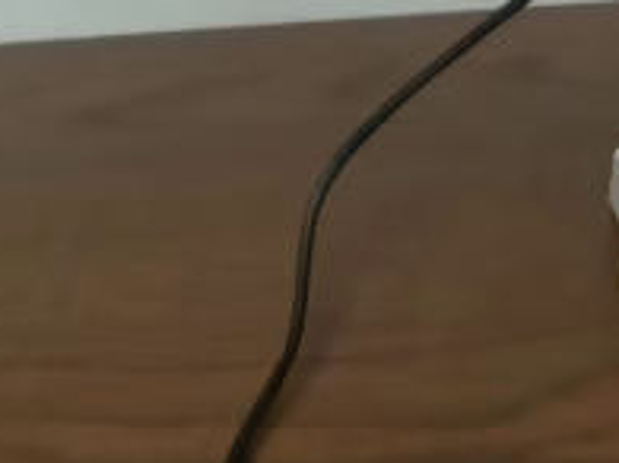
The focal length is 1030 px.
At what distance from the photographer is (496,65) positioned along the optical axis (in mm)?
546

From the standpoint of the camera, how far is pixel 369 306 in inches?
15.34

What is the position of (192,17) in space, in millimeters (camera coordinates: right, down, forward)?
(-71, -130, 616)

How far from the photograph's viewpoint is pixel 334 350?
371 millimetres

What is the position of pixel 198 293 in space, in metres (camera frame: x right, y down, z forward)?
(-0.044, 0.024, 0.403)

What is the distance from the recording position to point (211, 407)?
13.79 inches

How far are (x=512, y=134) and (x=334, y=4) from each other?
17.8 centimetres

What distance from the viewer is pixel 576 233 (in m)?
0.418

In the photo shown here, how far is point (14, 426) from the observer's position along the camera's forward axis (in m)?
0.350

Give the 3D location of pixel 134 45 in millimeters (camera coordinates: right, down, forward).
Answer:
(-105, -111, 609)

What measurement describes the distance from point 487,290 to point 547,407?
0.064 metres

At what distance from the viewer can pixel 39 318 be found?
15.72 inches

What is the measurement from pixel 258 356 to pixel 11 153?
0.208 metres

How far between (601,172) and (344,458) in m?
0.195

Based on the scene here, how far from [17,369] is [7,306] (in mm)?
40

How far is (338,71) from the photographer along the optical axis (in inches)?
21.98

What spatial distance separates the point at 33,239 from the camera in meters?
0.445
